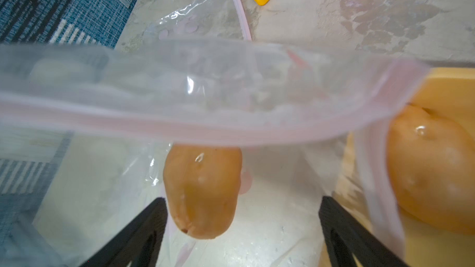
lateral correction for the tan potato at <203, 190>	Left: 1.1 in.
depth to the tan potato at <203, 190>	4.7 in.
